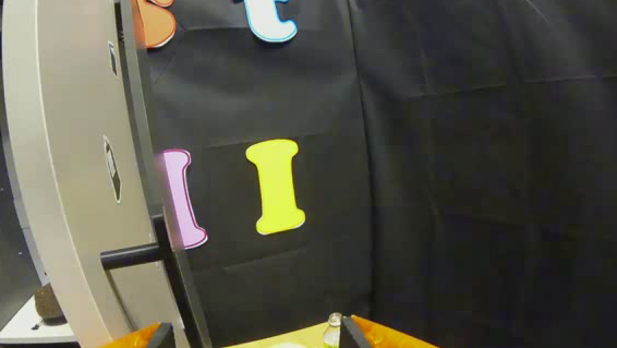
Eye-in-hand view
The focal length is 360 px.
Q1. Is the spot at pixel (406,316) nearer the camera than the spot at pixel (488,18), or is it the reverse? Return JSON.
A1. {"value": "spot at pixel (488,18)"}

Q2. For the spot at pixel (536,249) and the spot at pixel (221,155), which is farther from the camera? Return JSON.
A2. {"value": "spot at pixel (221,155)"}

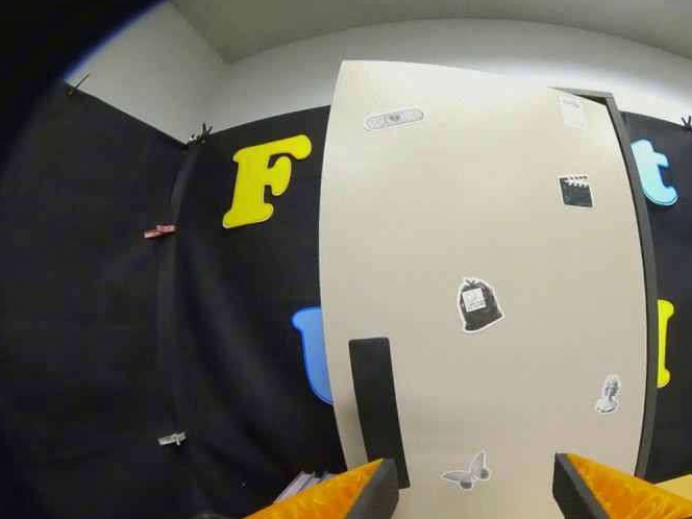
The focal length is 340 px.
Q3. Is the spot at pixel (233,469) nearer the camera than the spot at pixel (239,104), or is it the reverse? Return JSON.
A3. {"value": "spot at pixel (233,469)"}

